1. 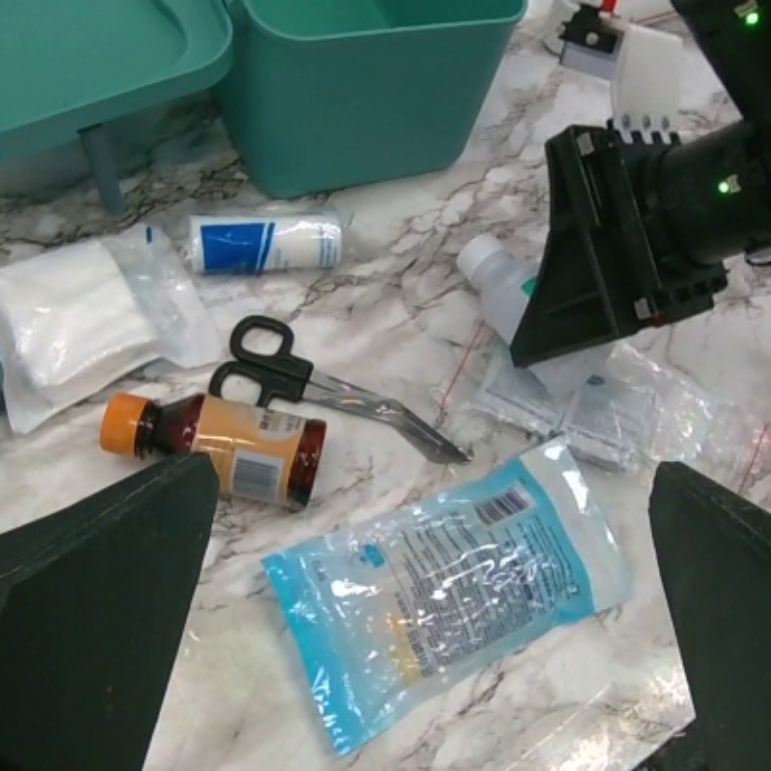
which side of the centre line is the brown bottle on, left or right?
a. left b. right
a
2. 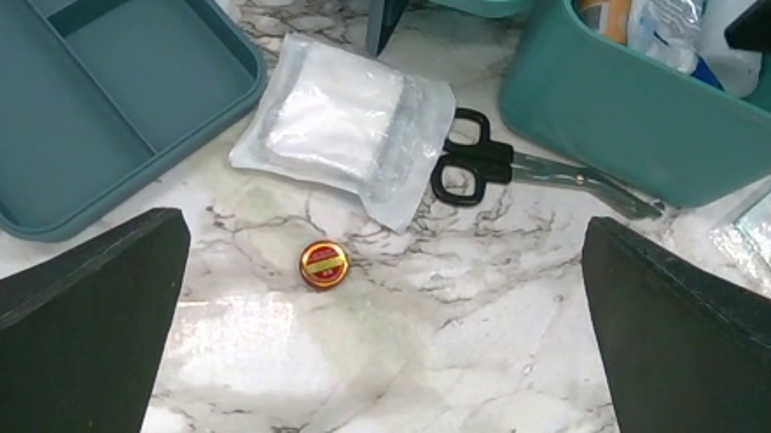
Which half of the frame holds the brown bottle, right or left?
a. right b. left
a
